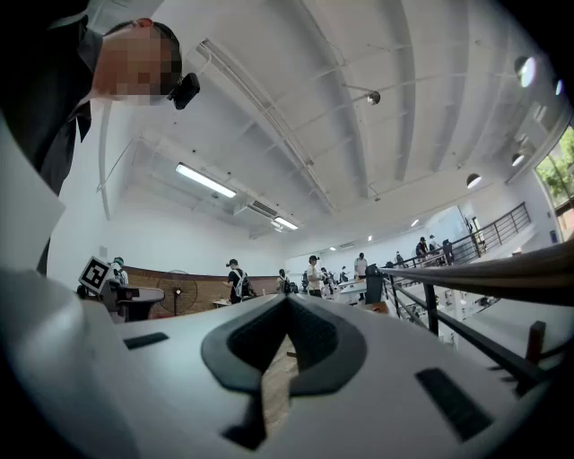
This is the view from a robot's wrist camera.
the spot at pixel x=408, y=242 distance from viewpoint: 175.5 in
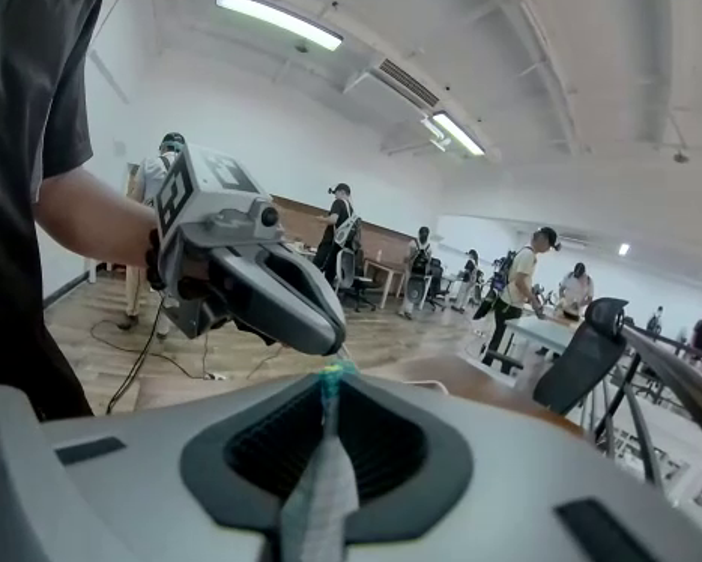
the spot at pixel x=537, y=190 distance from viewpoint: 121.4 in
